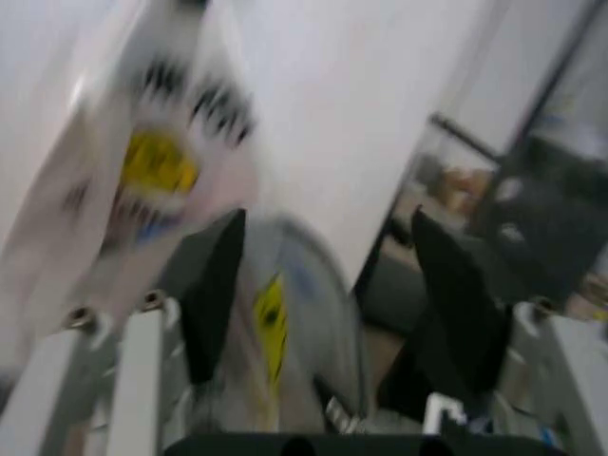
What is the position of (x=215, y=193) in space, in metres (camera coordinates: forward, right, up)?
(0.443, -0.125, 0.039)

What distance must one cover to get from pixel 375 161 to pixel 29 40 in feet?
1.750

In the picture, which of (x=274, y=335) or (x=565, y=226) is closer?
(x=274, y=335)

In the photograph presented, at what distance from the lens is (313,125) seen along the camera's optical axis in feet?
1.714

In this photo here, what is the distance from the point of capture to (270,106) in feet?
1.546

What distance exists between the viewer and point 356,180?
627 millimetres

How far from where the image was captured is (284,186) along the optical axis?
1.795 ft

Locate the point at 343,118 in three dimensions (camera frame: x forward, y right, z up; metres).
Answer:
(0.546, 0.073, 0.148)

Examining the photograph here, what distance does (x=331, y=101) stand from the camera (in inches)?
20.41

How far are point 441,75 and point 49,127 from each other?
640 mm

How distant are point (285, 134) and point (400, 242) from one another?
160.1cm

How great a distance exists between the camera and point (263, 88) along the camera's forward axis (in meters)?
0.455

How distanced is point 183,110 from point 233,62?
3.10 inches

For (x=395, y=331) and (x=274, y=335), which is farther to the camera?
(x=395, y=331)

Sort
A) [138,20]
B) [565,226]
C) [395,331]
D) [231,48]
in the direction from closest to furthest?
1. [138,20]
2. [231,48]
3. [565,226]
4. [395,331]

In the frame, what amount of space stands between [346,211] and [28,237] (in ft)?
1.657

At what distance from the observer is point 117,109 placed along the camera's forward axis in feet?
0.951

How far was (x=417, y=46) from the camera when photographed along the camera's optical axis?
1.816 ft

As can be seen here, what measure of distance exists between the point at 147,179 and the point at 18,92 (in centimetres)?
14.2

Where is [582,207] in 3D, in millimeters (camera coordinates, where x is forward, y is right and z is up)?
(560, 511, 31)

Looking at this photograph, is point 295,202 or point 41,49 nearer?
point 41,49

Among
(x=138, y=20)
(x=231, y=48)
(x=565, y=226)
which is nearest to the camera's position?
(x=138, y=20)

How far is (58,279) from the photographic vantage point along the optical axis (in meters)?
0.384
